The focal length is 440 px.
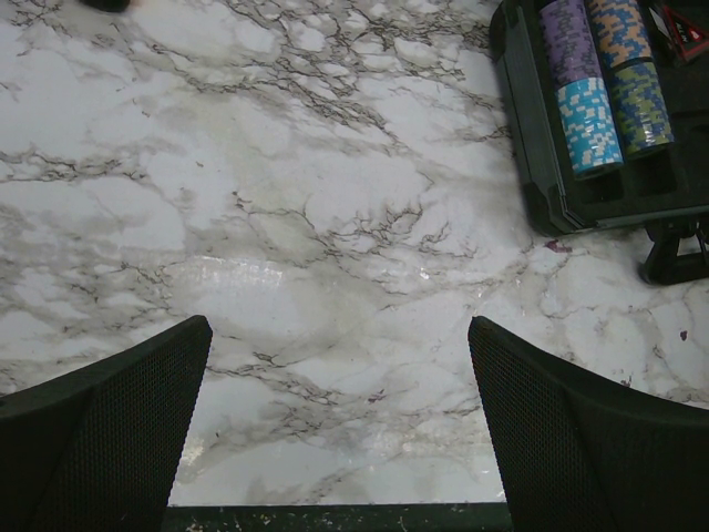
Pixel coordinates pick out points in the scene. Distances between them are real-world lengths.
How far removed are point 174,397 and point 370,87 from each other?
0.311 m

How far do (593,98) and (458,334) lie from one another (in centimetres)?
20.5

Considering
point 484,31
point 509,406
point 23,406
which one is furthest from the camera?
point 484,31

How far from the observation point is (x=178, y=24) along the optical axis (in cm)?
33.4

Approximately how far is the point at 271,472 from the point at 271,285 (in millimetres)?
132

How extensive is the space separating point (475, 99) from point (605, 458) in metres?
0.365

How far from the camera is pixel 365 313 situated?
333mm

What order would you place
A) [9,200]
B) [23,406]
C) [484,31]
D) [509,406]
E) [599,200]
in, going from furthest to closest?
[484,31] > [599,200] > [9,200] > [509,406] > [23,406]

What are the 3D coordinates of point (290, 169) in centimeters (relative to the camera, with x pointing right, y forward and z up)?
(-5.2, 33.7, 7.9)

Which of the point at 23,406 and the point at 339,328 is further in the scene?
the point at 339,328

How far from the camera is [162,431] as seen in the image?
115 mm

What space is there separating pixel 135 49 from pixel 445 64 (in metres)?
0.252

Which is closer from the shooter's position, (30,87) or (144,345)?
(144,345)

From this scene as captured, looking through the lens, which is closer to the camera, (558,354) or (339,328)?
(339,328)

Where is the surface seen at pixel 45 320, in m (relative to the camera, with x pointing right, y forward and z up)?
(-0.209, 0.287, -0.033)

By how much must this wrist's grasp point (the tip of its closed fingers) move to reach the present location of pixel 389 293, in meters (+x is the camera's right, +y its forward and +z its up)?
(0.031, 0.190, 0.002)

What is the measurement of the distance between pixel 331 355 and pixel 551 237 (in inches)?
8.49

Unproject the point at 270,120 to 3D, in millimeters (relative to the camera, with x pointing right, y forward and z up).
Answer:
(-68, 339, 118)

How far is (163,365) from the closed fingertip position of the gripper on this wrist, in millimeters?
57

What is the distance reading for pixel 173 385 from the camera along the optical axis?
12.1cm

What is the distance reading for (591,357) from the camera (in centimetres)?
36.9

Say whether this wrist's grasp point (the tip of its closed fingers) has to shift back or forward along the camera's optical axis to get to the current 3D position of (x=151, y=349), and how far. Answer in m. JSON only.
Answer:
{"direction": "back", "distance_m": 0.038}

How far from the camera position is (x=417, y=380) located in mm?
334

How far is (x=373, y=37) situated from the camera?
14.50 inches

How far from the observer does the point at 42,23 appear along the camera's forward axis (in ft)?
1.029

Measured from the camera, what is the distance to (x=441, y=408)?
33.5cm

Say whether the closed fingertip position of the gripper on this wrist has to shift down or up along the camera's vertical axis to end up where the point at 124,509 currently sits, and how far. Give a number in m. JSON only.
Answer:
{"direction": "down", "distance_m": 0.035}
